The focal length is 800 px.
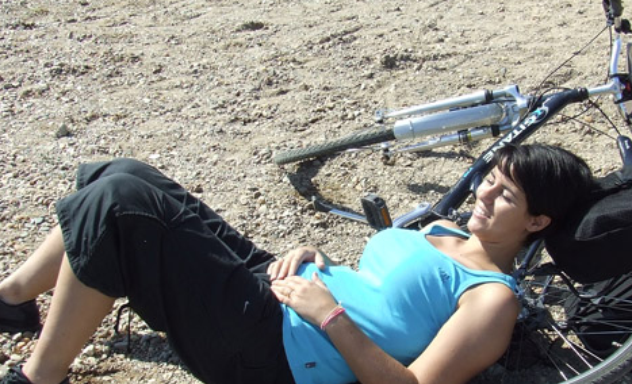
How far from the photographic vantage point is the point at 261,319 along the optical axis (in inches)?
116

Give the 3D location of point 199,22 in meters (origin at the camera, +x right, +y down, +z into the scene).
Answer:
(-1.12, -1.64, 7.89)

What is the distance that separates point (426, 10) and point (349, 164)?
117 inches

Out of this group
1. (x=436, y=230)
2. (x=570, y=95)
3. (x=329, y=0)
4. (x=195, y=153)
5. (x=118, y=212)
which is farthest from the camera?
(x=329, y=0)

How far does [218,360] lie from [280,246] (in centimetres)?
156

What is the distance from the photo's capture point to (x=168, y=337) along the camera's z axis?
296cm

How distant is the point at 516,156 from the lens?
302 centimetres

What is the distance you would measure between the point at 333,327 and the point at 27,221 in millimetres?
2614

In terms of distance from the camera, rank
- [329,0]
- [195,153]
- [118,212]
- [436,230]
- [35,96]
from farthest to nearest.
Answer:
[329,0] > [35,96] > [195,153] > [436,230] > [118,212]

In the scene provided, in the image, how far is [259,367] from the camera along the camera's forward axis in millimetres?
2990

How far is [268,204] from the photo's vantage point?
4875 millimetres

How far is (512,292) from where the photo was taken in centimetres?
287

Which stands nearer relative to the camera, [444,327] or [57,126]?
[444,327]

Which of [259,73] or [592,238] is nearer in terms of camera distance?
[592,238]

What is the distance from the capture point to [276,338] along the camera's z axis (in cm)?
298

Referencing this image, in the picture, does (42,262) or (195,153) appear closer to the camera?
(42,262)

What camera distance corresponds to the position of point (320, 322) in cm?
287

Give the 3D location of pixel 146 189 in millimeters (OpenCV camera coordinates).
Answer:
(-596, -6, 2869)

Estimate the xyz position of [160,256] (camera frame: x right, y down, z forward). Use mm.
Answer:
(-547, 228, 2846)

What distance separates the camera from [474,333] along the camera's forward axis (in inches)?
110

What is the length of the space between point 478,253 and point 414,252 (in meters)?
0.27

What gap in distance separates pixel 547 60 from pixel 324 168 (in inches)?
91.0

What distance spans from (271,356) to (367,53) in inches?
166
